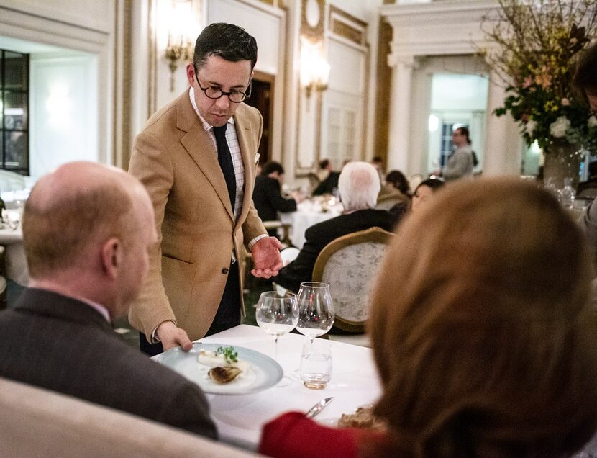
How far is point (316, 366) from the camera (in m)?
1.514
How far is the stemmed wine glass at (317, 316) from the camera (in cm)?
164.7
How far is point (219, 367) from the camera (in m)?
1.480
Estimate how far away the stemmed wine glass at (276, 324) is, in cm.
161.0
